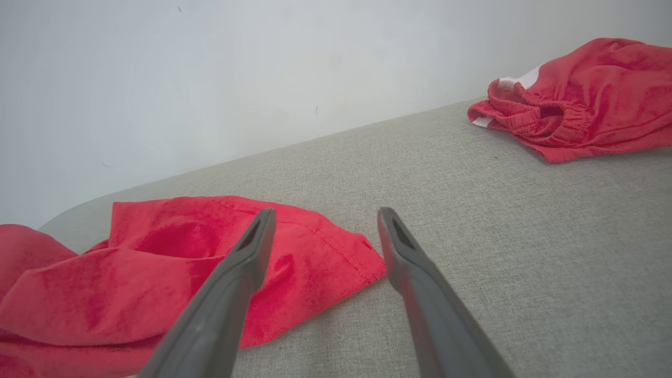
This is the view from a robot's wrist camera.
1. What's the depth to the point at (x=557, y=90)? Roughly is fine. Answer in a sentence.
From the viewpoint of this photo, the point at (x=557, y=90) is 9 inches away.
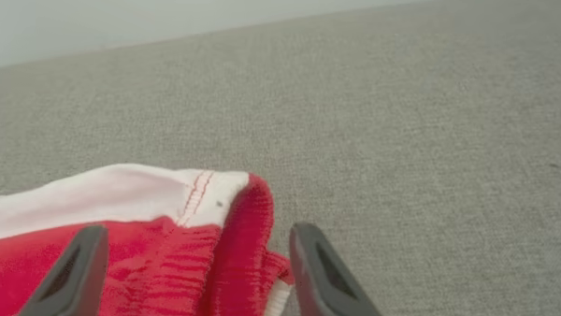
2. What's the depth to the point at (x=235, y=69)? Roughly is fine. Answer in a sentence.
From the viewpoint of this photo, the point at (x=235, y=69) is 11 inches away.
